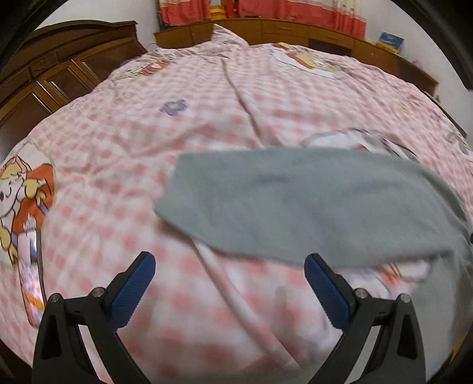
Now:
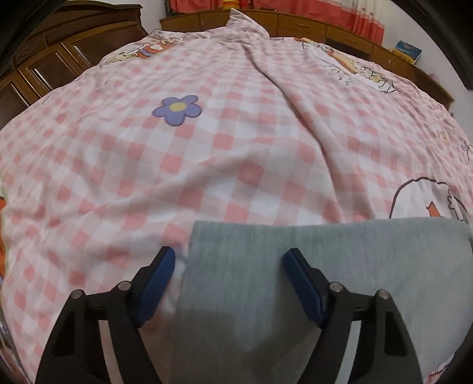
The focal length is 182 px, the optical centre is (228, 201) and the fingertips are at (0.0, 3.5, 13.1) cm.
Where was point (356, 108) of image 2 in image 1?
[289, 92]
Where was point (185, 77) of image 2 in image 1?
[178, 89]
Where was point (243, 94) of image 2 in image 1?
[211, 96]
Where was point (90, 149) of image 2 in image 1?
[123, 130]
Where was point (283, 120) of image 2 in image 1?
[228, 106]
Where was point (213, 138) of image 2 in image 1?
[192, 119]
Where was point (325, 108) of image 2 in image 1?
[260, 96]
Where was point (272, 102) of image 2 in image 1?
[226, 98]
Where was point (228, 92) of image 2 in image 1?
[202, 96]
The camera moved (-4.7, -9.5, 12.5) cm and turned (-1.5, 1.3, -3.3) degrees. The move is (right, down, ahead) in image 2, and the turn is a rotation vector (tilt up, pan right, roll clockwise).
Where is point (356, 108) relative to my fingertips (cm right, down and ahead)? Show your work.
Same point in image 1: (289, 92)
Lens distortion: too large to triangulate
Depth by eye ≈ 18.2 cm
Right of the camera ≈ 17.8 cm
Down from the camera ≈ -13.0 cm
From the fingertips = (right, down, depth) - fingertips = (17.8, -13.0, 18.2) - (0.0, 3.5, 13.1) = (17.8, -16.5, 5.1) cm
Between the fingers? no
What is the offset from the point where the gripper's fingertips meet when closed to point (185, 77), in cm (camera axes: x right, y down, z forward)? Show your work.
Same point in image 1: (178, 89)
Lens distortion: too large to triangulate
Depth by eye ≈ 21.0 cm
Right of the camera ≈ -6.1 cm
Down from the camera ≈ -17.7 cm
From the fingertips = (right, down, depth) - fingertips = (-6.1, -17.7, 21.0) - (0.0, 3.5, 13.1) = (-6.1, -21.2, 7.9) cm
Between the fingers? no
